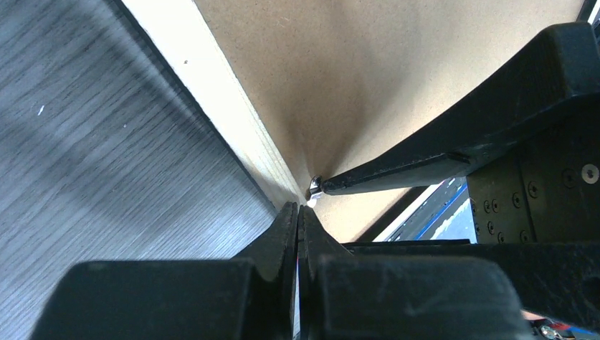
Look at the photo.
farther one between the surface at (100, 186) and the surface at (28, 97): The surface at (100, 186)
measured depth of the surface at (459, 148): 113mm
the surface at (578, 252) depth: 73mm
